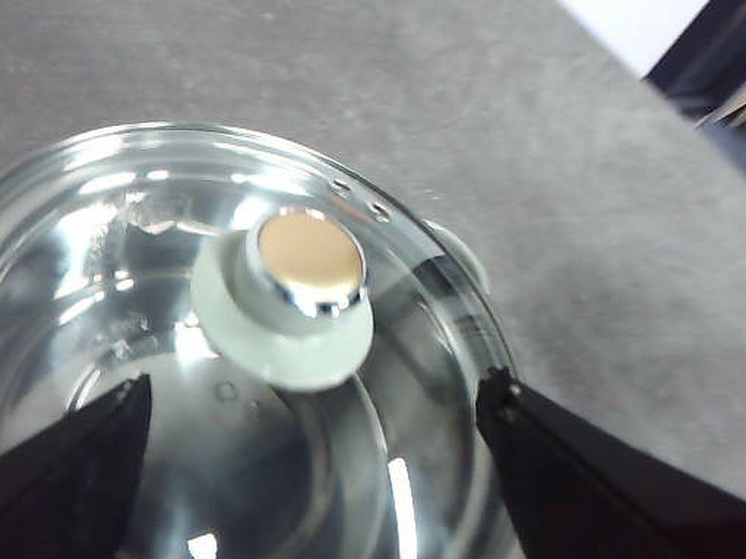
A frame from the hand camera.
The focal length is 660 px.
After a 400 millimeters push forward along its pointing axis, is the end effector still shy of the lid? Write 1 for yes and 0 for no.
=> 0
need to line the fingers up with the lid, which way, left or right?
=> left
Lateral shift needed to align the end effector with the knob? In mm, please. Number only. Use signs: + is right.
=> -8
